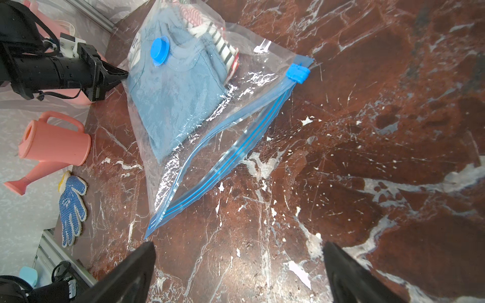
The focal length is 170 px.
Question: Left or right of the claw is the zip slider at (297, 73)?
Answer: It's right for the zip slider at (297, 73).

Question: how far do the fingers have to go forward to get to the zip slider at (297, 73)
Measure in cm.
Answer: Something like 15.6 cm.

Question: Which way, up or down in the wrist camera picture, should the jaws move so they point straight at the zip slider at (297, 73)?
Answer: Needs to go up.

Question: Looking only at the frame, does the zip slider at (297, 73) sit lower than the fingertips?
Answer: No.

